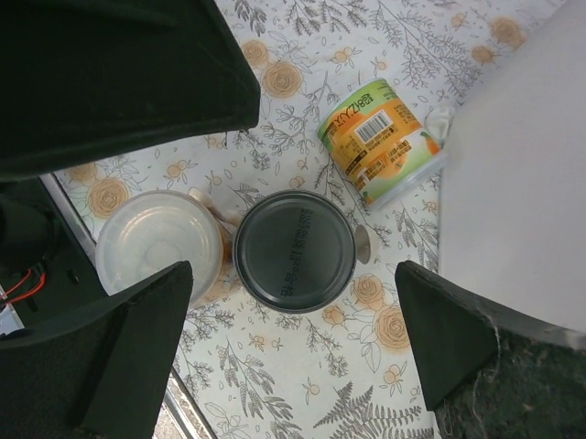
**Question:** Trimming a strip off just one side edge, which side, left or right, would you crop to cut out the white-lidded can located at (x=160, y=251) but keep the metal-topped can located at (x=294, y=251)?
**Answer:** left

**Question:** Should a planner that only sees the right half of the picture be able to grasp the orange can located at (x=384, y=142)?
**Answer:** yes

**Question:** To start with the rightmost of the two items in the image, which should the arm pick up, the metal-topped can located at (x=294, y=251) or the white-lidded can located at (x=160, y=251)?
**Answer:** the metal-topped can

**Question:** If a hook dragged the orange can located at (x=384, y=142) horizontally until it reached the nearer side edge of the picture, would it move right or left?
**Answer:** right

